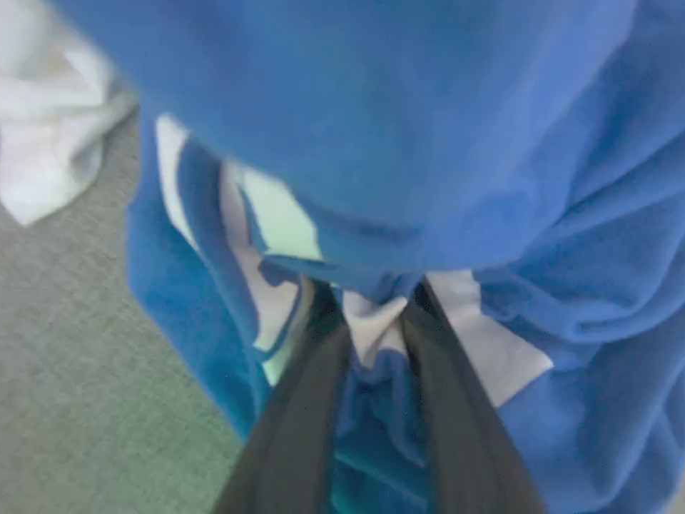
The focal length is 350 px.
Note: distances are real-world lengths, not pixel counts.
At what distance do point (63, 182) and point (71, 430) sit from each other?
0.199 ft

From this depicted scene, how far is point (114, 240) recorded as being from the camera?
88 mm

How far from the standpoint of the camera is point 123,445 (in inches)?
3.46

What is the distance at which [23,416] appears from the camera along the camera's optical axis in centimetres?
8.9

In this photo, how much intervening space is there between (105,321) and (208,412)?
0.110 ft

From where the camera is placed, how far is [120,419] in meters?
0.09

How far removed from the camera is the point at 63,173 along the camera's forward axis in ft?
0.27

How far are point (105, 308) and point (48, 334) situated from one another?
0.02 meters

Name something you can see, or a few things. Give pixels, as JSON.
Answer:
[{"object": "white sleeve", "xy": [32, 142]}]

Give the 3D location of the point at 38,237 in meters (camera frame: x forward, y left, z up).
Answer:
(0.088, 0.075, 0.005)

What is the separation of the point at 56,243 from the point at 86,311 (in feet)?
0.06

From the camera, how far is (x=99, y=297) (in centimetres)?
8.7

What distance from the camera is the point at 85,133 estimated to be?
8.4 cm

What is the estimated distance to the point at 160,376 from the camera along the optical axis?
0.287 ft

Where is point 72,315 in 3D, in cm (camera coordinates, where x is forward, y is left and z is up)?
(8.8, 6.6, -1.4)
